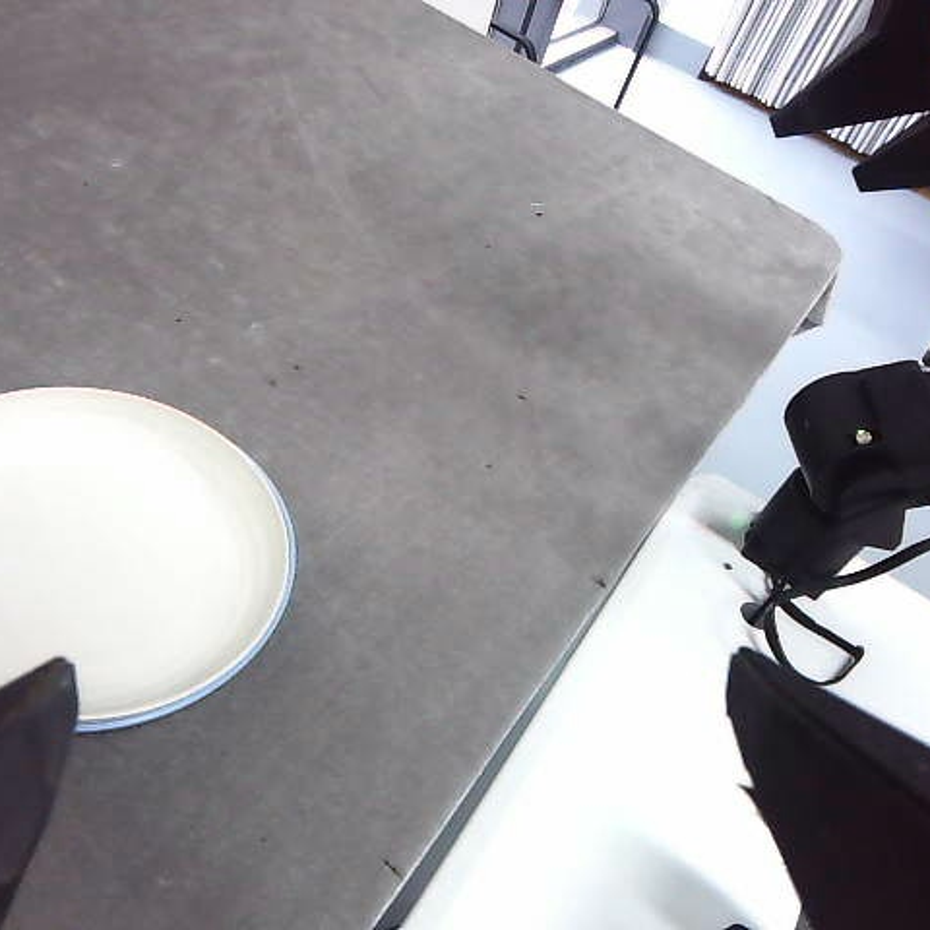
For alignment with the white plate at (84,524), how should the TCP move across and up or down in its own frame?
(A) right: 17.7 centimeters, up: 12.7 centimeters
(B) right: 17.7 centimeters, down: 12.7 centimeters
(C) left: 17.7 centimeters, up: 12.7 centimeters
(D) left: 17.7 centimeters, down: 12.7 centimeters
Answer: (D) left: 17.7 centimeters, down: 12.7 centimeters
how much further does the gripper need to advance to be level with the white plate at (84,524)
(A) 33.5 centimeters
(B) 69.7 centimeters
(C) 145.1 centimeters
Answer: (A) 33.5 centimeters
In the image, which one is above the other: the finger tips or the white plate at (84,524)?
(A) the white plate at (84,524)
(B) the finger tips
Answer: (A) the white plate at (84,524)
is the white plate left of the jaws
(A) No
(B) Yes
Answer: (B) Yes
